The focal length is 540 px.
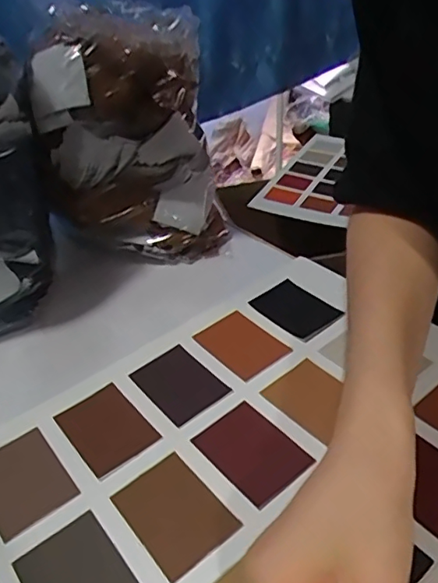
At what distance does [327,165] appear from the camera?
1.19 m

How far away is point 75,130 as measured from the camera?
46.9 cm

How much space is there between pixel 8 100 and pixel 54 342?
0.20m

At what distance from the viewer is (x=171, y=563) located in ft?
0.95

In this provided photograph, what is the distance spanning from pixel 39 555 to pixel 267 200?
0.90 metres

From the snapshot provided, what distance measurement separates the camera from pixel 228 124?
200.1 centimetres

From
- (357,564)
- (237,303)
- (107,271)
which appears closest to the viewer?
(357,564)

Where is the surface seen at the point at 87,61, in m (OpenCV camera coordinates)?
(-0.108, -0.190, 0.443)

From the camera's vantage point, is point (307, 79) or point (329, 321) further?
point (307, 79)

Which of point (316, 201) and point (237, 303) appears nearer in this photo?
point (237, 303)

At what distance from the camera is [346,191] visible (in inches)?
15.00

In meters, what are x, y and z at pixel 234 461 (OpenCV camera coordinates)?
(0.010, 0.107, 0.343)

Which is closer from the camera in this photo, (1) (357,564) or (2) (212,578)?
(1) (357,564)

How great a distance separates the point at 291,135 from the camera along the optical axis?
192.7 centimetres

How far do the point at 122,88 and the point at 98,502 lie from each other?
32.7cm

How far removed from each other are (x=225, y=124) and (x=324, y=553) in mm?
1908

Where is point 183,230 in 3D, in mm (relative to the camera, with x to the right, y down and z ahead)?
(-35, -61, 531)

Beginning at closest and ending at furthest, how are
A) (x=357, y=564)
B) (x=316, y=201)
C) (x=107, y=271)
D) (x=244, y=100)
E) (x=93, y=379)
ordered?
(x=357, y=564) → (x=93, y=379) → (x=107, y=271) → (x=316, y=201) → (x=244, y=100)

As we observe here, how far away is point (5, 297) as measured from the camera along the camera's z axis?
46.4 cm

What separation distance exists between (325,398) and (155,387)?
125 mm

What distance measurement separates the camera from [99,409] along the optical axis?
39.3 centimetres

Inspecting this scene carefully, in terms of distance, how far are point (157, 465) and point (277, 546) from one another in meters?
0.13

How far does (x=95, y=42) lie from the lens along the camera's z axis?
44.9 centimetres
